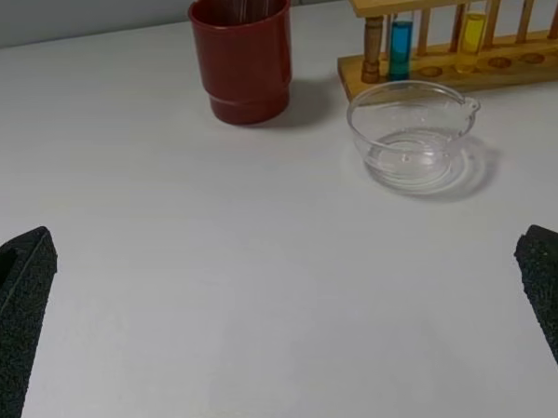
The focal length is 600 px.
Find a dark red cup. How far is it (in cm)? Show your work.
Pixel: (242, 50)
Opposite edges: (198, 59), (290, 50)
Size in the image = √((290 − 198)² + (59 − 50)²) = 92 px
Physical size ≈ 7.4 cm
Distance from the camera = focal length × physical size / size in the image = 600 × 7.4 / 92 = 48.3 cm
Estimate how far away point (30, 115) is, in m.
0.551
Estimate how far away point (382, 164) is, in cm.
43.8
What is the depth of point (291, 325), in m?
0.352
